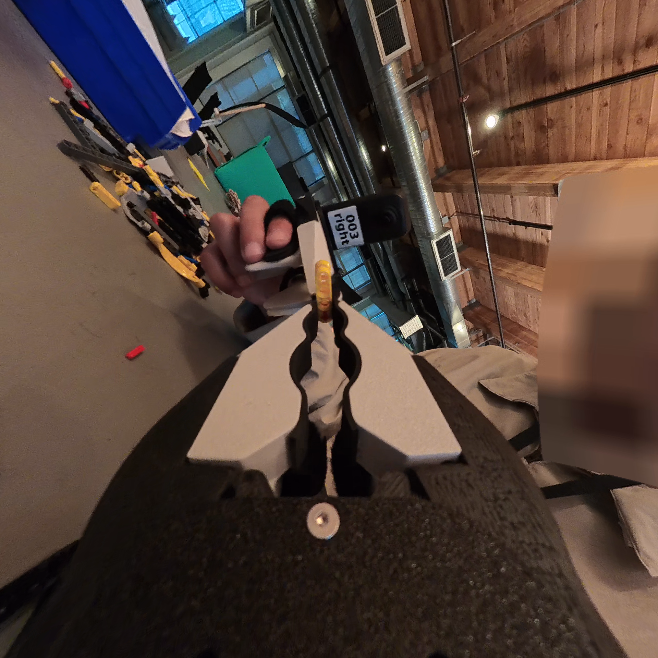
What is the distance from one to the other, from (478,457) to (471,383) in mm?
386

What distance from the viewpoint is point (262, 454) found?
0.07 metres

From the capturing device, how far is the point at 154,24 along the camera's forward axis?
4.30 metres

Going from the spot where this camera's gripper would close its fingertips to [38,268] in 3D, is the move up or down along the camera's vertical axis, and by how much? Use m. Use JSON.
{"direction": "up", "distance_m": 0.018}

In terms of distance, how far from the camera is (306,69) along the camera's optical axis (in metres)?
4.77

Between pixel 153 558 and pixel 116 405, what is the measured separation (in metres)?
0.14

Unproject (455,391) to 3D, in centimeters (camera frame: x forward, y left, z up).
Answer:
(8.2, -3.7, -1.9)

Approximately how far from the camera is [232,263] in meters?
0.23

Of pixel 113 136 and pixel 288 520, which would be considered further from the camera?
pixel 113 136

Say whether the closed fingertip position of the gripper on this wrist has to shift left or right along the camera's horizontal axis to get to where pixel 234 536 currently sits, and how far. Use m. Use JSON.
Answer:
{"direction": "left", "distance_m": 0.016}

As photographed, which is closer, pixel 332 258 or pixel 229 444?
pixel 229 444

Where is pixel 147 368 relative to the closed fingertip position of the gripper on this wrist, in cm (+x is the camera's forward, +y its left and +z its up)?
(3.3, 12.2, -4.1)

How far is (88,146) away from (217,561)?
14.86 inches

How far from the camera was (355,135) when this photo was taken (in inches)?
180.31

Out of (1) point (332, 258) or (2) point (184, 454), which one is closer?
(2) point (184, 454)

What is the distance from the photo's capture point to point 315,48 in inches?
166.54

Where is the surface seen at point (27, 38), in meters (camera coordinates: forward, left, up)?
(0.287, 0.313, 0.302)

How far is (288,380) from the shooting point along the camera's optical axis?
0.09 metres

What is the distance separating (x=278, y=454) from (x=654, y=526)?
357 mm

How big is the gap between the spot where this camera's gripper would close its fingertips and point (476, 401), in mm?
329

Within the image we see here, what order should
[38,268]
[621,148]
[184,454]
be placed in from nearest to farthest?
1. [184,454]
2. [38,268]
3. [621,148]

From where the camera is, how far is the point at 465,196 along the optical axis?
3.91 metres

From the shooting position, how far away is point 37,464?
0.342 feet

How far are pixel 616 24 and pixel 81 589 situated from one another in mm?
3353

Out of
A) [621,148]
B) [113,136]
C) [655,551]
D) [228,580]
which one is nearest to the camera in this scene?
[228,580]

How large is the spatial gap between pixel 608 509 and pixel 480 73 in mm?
4002

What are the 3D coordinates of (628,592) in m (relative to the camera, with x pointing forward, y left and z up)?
(0.216, -0.234, -0.206)
